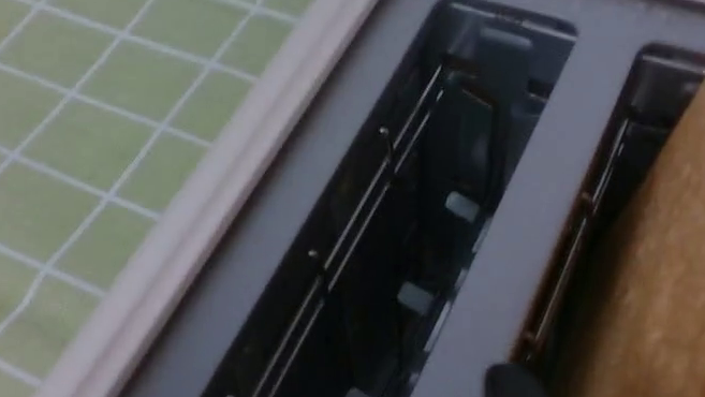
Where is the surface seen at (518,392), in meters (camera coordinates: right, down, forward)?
(0.020, 0.023, 0.116)

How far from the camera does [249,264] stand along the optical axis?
0.173 m

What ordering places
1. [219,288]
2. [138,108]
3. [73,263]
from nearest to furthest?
[219,288], [73,263], [138,108]

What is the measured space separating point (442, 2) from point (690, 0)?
0.165 ft

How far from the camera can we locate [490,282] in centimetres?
16.8

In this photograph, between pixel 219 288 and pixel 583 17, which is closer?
pixel 219 288

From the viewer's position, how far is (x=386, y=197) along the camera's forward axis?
0.211 metres

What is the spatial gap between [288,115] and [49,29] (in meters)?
0.312

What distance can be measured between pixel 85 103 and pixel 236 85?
0.069 m

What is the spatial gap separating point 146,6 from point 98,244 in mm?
140

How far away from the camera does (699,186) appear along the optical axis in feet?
0.474

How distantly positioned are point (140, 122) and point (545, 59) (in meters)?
0.251

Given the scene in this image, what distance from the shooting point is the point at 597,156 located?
18.5cm

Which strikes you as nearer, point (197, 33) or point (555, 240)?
point (555, 240)

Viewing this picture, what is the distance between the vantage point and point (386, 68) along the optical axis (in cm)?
20.1

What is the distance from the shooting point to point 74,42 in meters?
0.458

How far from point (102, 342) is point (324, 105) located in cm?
6.6

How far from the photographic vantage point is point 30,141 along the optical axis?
1.380 ft

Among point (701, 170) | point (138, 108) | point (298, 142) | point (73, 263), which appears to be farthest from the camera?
point (138, 108)

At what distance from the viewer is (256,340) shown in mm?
171

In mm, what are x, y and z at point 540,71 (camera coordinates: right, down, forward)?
(40, -27, 212)

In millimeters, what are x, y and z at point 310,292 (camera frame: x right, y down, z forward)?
(-8, 18, 187)

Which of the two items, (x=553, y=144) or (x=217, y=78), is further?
(x=217, y=78)
